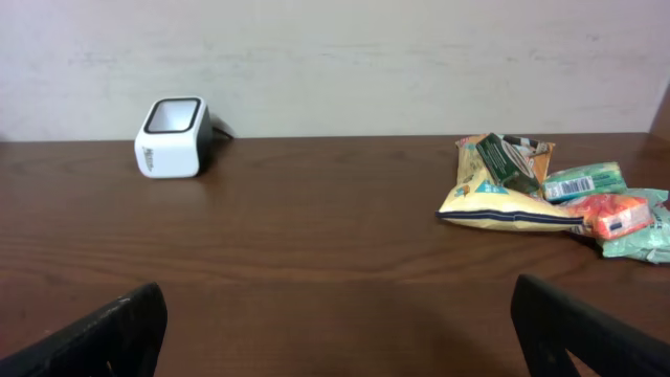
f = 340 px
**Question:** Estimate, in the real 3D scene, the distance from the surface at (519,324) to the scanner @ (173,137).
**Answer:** Straight line: 48.6 cm.

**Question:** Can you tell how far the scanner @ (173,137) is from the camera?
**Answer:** Close to 47.8 cm.

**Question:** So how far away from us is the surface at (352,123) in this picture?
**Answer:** Approximately 61.3 cm.

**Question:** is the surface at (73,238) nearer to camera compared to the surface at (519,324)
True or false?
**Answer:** False.

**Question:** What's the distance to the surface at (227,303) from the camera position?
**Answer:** About 30.5 cm.

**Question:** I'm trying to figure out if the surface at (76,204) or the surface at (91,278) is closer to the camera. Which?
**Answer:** Pretty sure it's the surface at (91,278).

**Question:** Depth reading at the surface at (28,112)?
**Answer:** I'd estimate 61.2 cm.

